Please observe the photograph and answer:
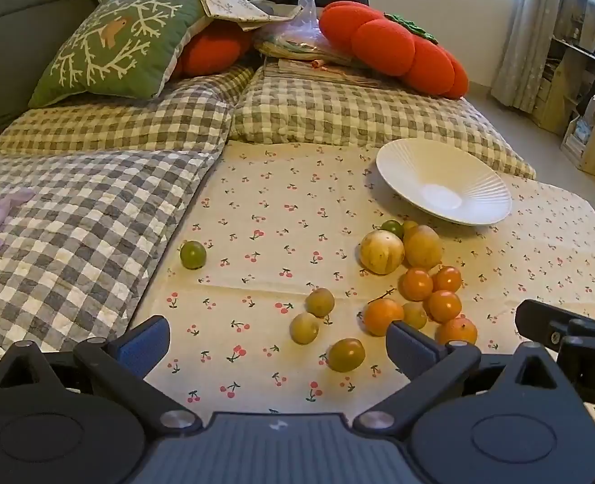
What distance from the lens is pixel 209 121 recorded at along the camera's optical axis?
0.49 meters

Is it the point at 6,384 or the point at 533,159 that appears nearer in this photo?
the point at 6,384

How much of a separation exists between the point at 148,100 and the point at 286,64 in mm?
301

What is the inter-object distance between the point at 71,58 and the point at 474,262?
0.76 metres

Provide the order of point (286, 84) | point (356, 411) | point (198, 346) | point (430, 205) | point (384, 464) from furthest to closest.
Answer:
point (286, 84) > point (430, 205) > point (198, 346) > point (356, 411) > point (384, 464)

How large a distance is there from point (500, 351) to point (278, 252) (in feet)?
0.89

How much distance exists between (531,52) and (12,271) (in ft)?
9.09

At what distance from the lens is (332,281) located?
35.6 centimetres

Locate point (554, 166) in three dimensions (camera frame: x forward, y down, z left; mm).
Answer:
(1500, -431, -1494)

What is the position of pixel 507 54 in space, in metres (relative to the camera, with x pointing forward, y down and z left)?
(1.825, -1.353, -1.550)

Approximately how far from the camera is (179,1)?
0.49 meters

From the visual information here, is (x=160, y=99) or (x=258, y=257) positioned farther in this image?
(x=160, y=99)

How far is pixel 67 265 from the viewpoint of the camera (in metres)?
0.26

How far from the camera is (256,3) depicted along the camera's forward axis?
879mm

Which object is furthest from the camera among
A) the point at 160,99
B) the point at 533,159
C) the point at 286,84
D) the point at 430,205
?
the point at 533,159

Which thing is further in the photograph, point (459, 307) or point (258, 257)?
point (258, 257)

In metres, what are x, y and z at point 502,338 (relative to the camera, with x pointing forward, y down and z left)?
(0.308, 0.103, -0.225)

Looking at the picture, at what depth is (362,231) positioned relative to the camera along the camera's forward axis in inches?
16.33

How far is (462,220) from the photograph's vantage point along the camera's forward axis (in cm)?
38.6

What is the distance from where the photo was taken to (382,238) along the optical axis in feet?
1.17

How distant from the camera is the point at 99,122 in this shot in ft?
1.62

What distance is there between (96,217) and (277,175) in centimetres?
26.4

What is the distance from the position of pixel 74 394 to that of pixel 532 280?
491 mm
